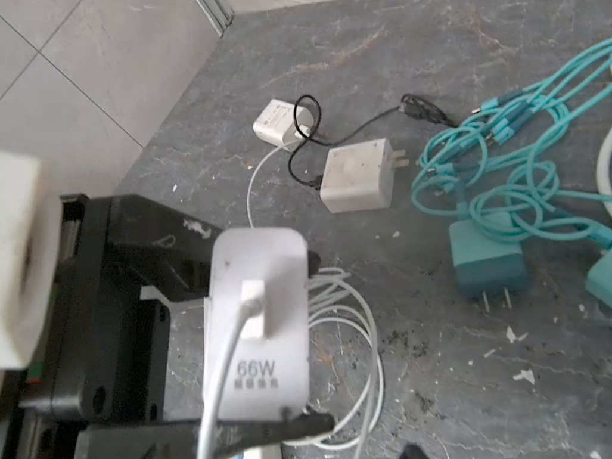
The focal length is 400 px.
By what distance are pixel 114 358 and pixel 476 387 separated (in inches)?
8.54

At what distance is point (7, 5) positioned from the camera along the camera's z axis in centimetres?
54.1

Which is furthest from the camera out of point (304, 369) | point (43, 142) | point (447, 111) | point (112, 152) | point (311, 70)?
point (112, 152)

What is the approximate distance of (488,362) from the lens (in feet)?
0.86

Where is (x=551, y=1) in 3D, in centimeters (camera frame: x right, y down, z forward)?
(22.4, -19.6, 38.1)

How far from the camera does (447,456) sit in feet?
0.81

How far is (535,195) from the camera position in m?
0.27

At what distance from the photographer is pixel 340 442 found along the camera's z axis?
0.920 ft

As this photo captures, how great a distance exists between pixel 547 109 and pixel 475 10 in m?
0.16

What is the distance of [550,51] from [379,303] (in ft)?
0.82

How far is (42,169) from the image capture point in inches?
2.86

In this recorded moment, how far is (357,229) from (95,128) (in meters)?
0.53

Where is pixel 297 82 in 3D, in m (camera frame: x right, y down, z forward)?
(-0.013, -0.178, 0.521)

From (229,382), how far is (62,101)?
0.67 m

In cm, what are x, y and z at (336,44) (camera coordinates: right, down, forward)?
(3.7, -22.3, 51.9)

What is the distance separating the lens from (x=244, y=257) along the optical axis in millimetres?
119

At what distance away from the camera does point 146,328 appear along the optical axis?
17.3cm

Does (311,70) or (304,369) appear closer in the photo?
(304,369)

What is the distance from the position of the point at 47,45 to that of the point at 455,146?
0.61 m

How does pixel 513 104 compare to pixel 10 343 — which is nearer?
pixel 10 343

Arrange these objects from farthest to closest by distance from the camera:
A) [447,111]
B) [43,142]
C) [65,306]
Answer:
[43,142] > [447,111] > [65,306]

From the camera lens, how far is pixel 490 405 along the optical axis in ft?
0.82

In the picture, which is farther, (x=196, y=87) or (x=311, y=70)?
(x=196, y=87)
